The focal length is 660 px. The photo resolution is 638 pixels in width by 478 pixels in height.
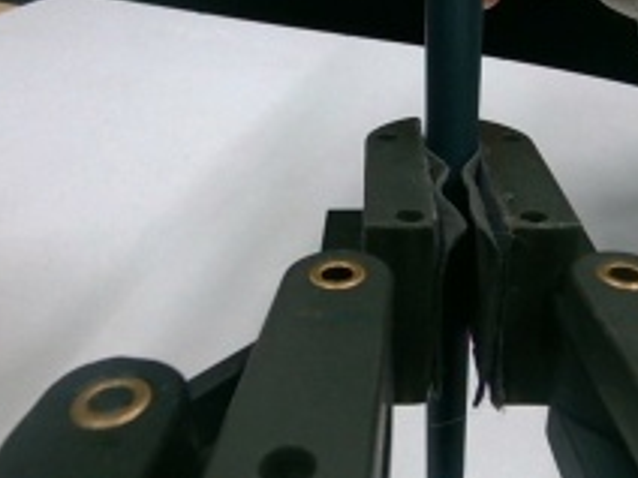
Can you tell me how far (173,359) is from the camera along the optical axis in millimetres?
223

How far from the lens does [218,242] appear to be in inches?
11.06

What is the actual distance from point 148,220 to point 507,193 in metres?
0.23

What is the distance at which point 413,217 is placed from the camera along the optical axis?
84mm

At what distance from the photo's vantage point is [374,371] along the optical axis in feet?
0.20

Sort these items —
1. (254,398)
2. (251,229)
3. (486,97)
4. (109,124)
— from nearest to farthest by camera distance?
(254,398) → (251,229) → (109,124) → (486,97)

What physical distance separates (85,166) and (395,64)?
24.5 centimetres

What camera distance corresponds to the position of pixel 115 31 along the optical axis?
0.51m

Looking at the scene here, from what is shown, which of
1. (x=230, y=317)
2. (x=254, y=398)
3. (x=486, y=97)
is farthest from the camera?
(x=486, y=97)

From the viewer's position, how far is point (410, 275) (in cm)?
8.2

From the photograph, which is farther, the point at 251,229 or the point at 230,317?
the point at 251,229

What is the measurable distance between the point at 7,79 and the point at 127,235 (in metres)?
0.20

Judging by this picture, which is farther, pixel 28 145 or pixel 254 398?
pixel 28 145

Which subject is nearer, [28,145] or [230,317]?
[230,317]

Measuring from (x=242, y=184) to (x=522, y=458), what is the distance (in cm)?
18.7

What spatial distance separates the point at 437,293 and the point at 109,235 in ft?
0.73

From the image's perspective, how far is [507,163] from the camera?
95mm

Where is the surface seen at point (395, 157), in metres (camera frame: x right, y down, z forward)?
(0.012, -0.012, 0.099)

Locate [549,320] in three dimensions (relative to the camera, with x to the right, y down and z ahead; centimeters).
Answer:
(2.9, 1.0, 8.1)

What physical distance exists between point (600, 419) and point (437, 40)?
55mm

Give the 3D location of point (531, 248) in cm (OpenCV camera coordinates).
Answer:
(2.6, 0.1, 7.8)

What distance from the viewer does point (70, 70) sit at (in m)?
0.44

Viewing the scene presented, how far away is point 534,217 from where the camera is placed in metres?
0.08
